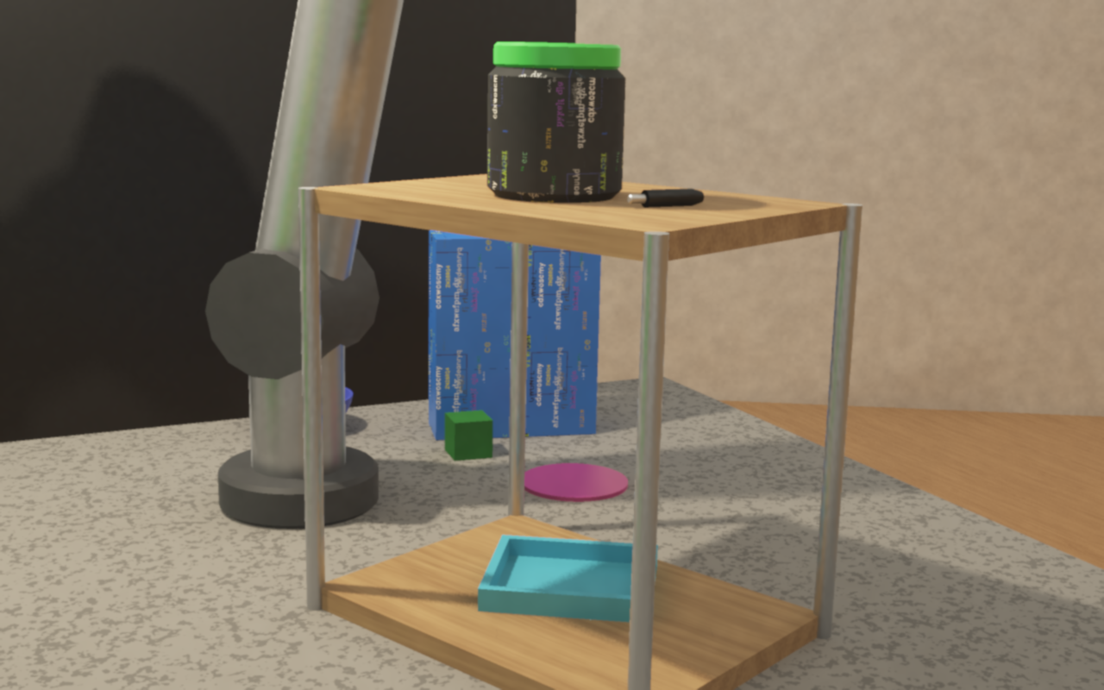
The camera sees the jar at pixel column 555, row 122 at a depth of 0.79 metres.
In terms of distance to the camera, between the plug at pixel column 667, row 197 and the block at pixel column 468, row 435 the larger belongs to the block.
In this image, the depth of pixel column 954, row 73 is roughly 4.35 metres.
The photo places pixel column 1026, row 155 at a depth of 4.39 metres.
